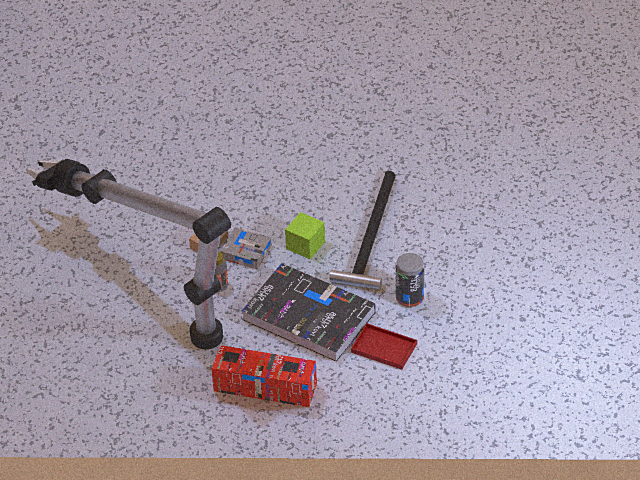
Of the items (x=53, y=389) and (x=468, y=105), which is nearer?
(x=53, y=389)

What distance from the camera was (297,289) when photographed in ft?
17.404

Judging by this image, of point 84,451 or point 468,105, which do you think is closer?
point 84,451

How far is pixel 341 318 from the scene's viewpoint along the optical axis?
524.4 cm

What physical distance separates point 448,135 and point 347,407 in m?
0.834

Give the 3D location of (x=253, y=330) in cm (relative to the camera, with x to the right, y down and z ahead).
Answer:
(-14.1, 19.1, 526.7)

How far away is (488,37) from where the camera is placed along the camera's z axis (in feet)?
19.324

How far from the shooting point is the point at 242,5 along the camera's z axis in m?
5.995

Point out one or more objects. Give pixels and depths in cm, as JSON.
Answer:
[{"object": "block", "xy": [305, 235], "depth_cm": 537.0}, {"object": "box", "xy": [246, 248], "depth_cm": 539.8}]

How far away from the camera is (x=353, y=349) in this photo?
17.079 feet

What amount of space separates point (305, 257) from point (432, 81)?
629 millimetres

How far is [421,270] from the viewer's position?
5235 millimetres

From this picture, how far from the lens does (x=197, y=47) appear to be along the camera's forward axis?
5894mm

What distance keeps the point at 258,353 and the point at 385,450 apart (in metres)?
0.335

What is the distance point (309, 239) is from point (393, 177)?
0.296 m

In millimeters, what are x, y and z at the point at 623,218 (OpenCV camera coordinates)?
(665, -47, 5465)

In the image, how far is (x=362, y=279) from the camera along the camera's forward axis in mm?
5326

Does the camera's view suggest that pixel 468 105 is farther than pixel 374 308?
Yes
